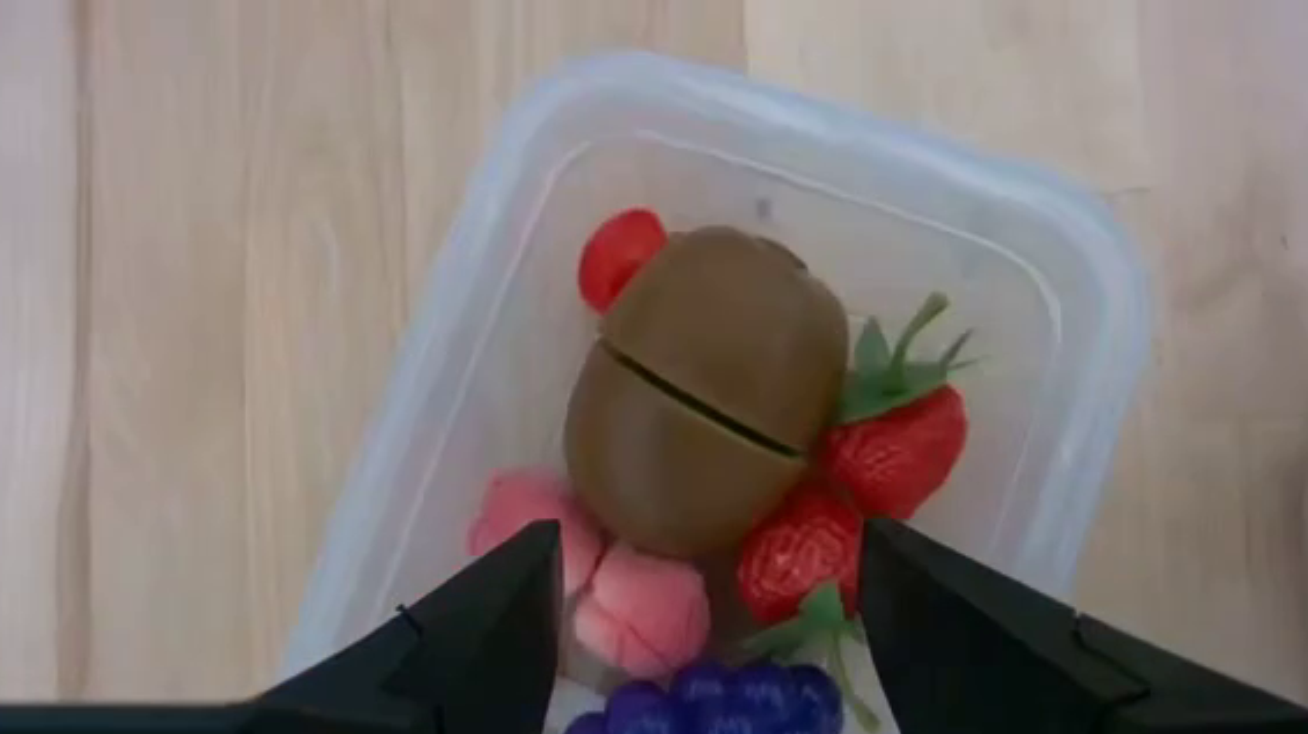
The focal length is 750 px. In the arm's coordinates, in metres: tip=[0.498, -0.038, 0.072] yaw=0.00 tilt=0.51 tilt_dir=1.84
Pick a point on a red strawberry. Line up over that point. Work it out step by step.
Red strawberry: at (799, 552)
Spot straight below the gripper: (718, 540)
Offset right in the picture ≈ 0.016 m
Offset up in the picture ≈ -0.003 m
Picture right, in the arm's axes = (cos(yaw), sin(yaw)) = (cos(0.00), sin(0.00)) = (1.000, 0.000)
Picture up, in the arm's axes = (-sin(yaw), cos(yaw)) = (0.000, 1.000)
Move = offset right × picture right + offset up × picture up = 0.016 × (1.000, 0.000) + (-0.003) × (0.000, 1.000) = (0.016, -0.003) m
Target = tip + move = (0.498, -0.038) + (0.016, -0.003) = (0.514, -0.041) m
Length of the move = √(0.016² + (-0.003)²) = 0.016 m
Lined up before moving (within 0.02 m)? 0.016 < 0.02, so yes
